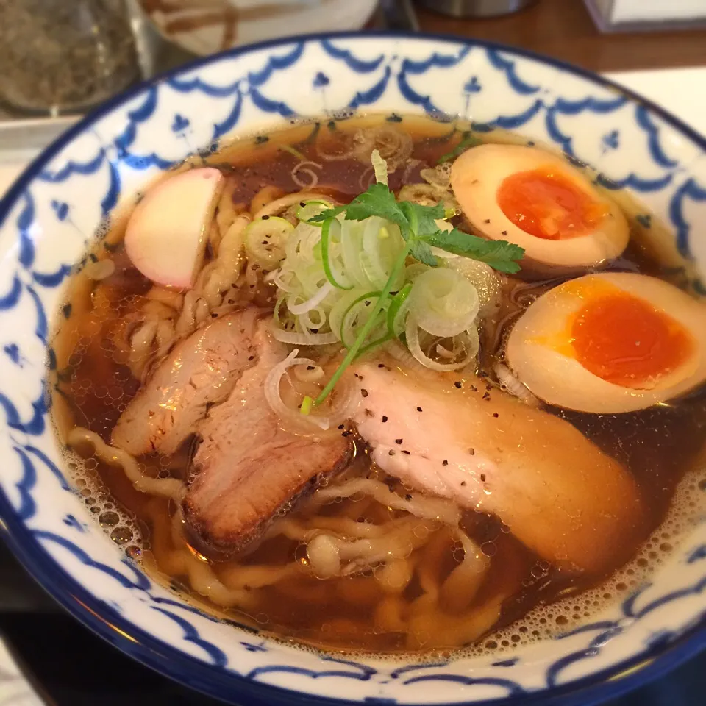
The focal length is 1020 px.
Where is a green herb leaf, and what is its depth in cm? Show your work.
Pixel: (479, 249)
Edge pixels: (424, 236), (521, 259)
Span in pixels = √((521 - 424)² + (259 - 236)²) = 100 px
Actual span ≈ 2.6 cm
Distance from the camera = focal length × actual span / span in pixels = 1020 × 2.6 / 100 = 26.5 cm
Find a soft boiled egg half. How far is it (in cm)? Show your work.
Pixel: (537, 205)
Edge pixels: (454, 164), (624, 248)
Span in pixels = √((624 - 454)² + (248 - 164)²) = 190 px
Actual span ≈ 5.9 cm
Distance from the camera = focal length × actual span / span in pixels = 1020 × 5.9 / 190 = 31.7 cm
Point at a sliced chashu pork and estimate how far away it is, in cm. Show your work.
Pixel: (502, 462)
Edge pixels: (357, 376), (641, 537)
Span in pixels = √((641 - 357)² + (537 - 376)²) = 326 px
Actual span ≈ 8.5 cm
Distance from the camera = focal length × actual span / span in pixels = 1020 × 8.5 / 326 = 26.6 cm
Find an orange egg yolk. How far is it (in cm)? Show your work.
Pixel: (629, 340)
Edge pixels: (571, 326), (690, 355)
Span in pixels = √((690 - 571)² + (355 - 326)²) = 122 px
Actual span ≈ 3.4 cm
Distance from the camera = focal length × actual span / span in pixels = 1020 × 3.4 / 122 = 28.4 cm
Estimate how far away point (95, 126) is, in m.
0.30
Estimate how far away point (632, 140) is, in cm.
31.7
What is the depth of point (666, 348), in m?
0.28
